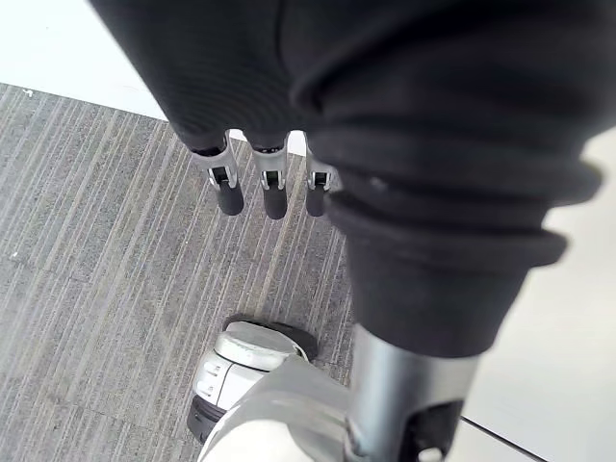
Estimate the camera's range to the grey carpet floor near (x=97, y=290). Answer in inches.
Looks like 24.5 inches.
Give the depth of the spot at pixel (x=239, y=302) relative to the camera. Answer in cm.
The depth is 62.8 centimeters.
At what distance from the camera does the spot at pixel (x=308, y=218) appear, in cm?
Estimated at 67.2 centimeters.
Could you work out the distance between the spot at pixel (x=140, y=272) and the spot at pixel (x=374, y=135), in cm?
Approximately 70.4 centimeters.
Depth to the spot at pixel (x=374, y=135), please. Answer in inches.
The depth is 2.5 inches.
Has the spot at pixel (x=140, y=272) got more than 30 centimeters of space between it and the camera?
Yes.
